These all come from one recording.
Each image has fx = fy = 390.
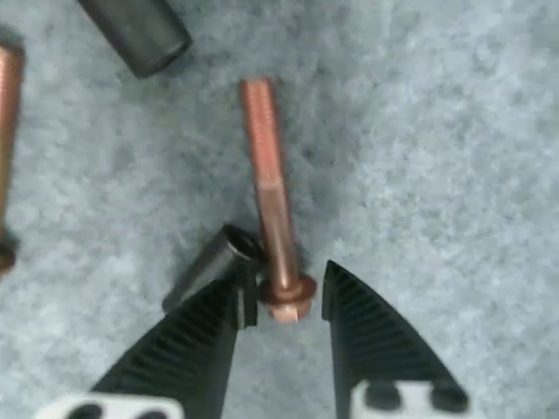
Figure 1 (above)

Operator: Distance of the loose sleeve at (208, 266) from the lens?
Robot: 4.7 inches
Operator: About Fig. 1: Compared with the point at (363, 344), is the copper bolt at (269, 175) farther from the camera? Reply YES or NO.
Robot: YES
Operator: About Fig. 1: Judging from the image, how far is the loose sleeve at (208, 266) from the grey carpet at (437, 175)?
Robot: 3.1 inches
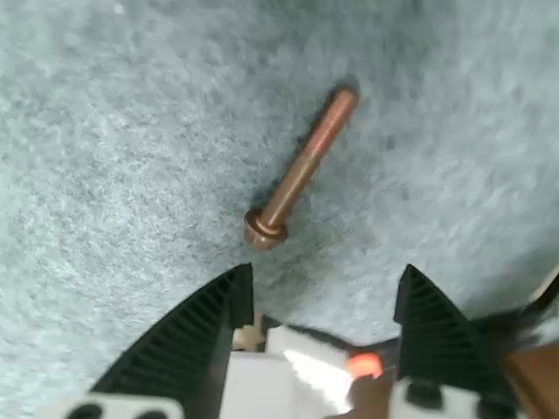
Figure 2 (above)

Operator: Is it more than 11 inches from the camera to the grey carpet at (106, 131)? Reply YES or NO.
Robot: NO
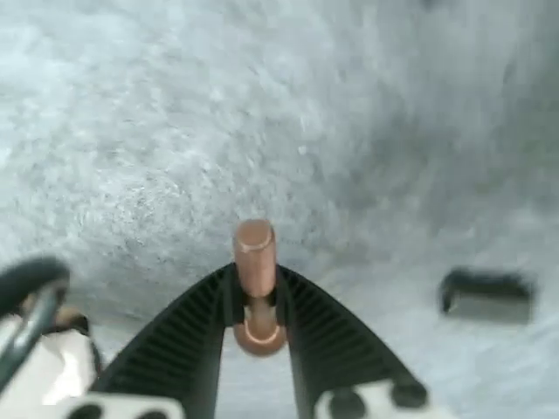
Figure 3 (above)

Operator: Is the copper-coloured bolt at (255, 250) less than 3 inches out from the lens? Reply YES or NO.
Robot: NO
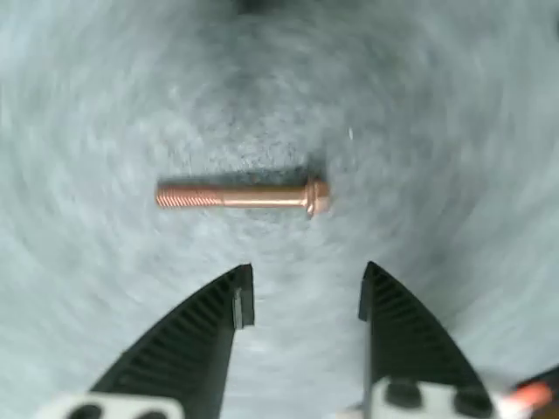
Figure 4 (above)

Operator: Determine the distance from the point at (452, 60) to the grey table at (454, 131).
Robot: 1.2 inches
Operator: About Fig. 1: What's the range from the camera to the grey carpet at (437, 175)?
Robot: 5.1 inches
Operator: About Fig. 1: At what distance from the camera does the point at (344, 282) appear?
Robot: 4.5 inches
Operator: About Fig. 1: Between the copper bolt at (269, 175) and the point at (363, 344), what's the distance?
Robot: 2.2 inches
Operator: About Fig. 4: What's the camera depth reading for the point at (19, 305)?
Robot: 8.0 inches
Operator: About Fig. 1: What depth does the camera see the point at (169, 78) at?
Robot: 4.7 inches
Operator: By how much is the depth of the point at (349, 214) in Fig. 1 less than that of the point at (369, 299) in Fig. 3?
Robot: 2.2 inches
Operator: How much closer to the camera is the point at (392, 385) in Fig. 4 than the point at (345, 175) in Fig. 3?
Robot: 3.2 inches
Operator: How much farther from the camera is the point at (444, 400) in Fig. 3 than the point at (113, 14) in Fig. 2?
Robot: 3.4 inches
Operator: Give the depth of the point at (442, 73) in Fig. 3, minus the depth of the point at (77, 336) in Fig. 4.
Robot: -3.1 inches
